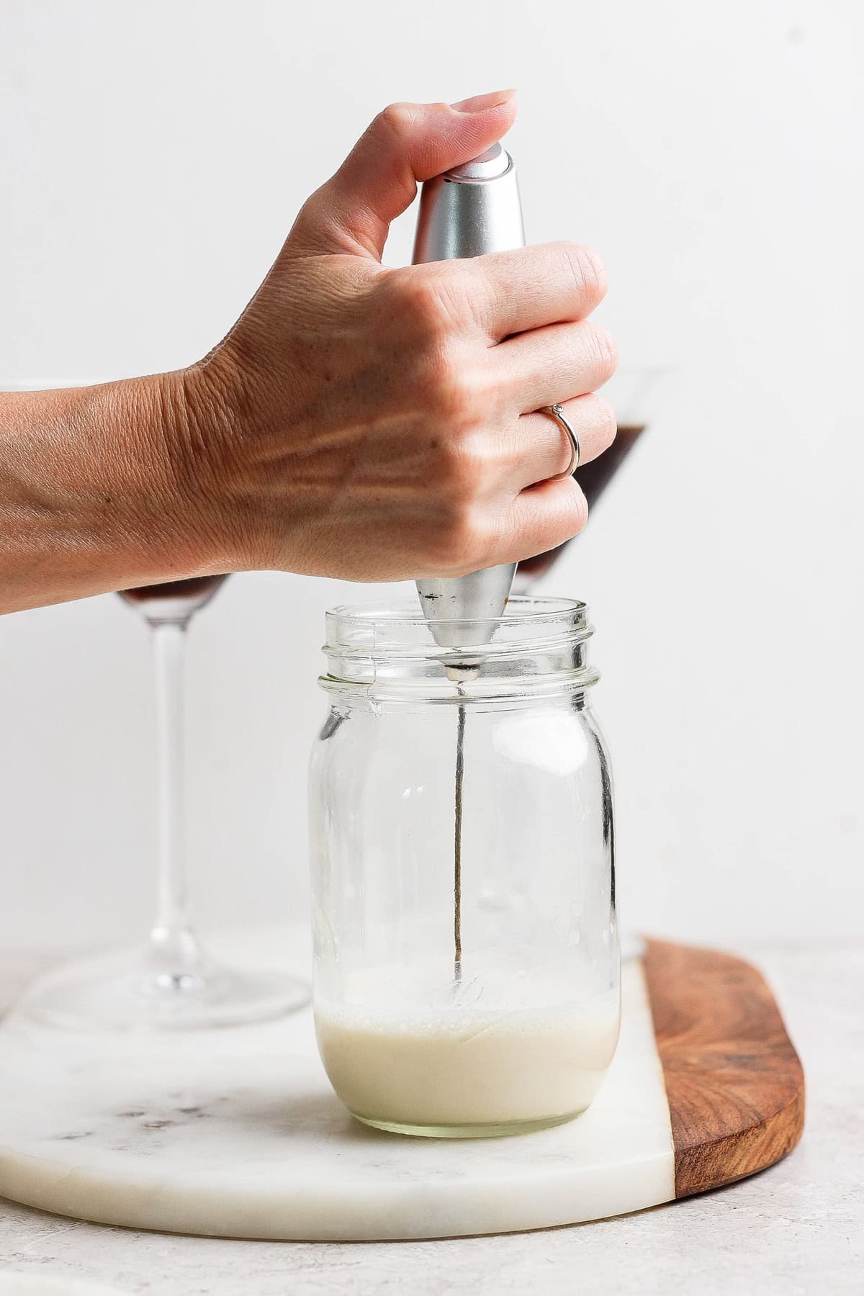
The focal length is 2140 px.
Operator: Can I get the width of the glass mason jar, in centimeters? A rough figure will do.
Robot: 7
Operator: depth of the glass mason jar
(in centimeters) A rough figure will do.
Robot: 53
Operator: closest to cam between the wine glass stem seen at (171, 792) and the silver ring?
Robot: silver ring
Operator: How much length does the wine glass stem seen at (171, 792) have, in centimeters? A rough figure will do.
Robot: 11
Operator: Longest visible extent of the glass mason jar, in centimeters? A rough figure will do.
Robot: 13
